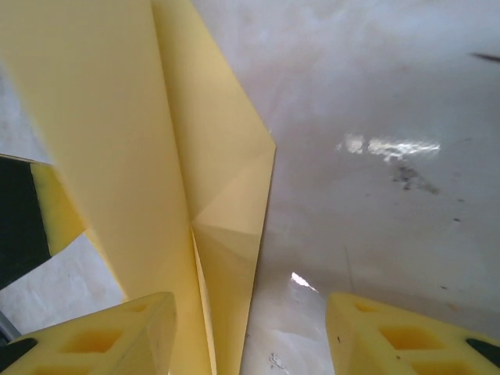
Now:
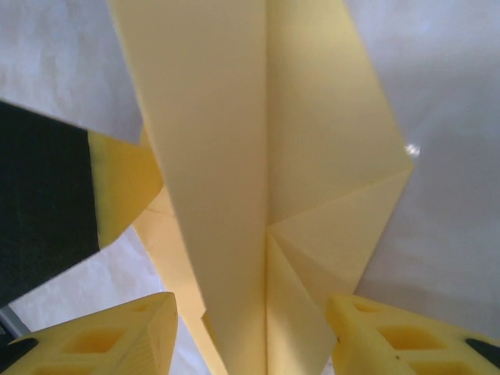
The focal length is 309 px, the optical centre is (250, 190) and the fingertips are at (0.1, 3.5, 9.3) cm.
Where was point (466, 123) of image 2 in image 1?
[303, 105]
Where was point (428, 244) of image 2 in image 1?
[298, 214]
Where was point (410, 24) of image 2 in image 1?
[254, 34]
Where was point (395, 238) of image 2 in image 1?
[275, 213]
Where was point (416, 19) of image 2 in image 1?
[258, 29]
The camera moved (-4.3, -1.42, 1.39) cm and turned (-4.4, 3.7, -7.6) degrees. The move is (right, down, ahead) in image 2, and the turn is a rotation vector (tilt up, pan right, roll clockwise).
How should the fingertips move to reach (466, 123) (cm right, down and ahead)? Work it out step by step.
Same point in image 1: (303, 105)
Lens distortion: small
With the camera's turn undone = (303, 105) rotated by (4.4, -3.7, 7.6) degrees = (296, 87)
Parallax in x = 296 - 466 = -170 px
Pixels from centre = 296 - 250 = 46 px
Depth = (focal length * move right - pixels from centre * move ahead) / parallax = (309 * (-4.3) - 46 * 1.39) / (-170) = (-1328.7 - 63.94) / (-170) = -1392.64 / (-170) = 8.2 cm
Right of the camera = (x - centre x) * depth / focal length = (466 - 250) * 8.2 / 309 = 5.7 cm
Down from the camera = (y - centre y) * depth / focal length = (123 - 190) * 8.2 / 309 = -1.8 cm
Offset = (right, down, depth) - fingertips = (5.7, -1.8, 8.2) - (0.1, 3.5, 9.3) = (5.6, -5.3, -1.1) cm
Between the fingers? no
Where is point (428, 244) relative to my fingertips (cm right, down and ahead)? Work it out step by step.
Same point in image 1: (298, 214)
Lens distortion: small
With the camera's turn undone = (298, 214) rotated by (4.4, -3.7, 7.6) degrees = (276, 195)
Parallax in x = 276 - 428 = -152 px
Pixels from centre = 276 - 250 = 26 px
Depth = (focal length * move right - pixels from centre * move ahead) / parallax = (309 * (-4.3) - 26 * 1.39) / (-152) = (-1328.7 - 36.14) / (-152) = -1364.84 / (-152) = 9.0 cm
Right of the camera = (x - centre x) * depth / focal length = (428 - 250) * 9.0 / 309 = 5.2 cm
Down from the camera = (y - centre y) * depth / focal length = (244 - 190) * 9.0 / 309 = 1.6 cm
Offset = (right, down, depth) - fingertips = (5.2, 1.6, 9.0) - (0.1, 3.5, 9.3) = (5.1, -1.9, -0.3) cm
Between the fingers? no
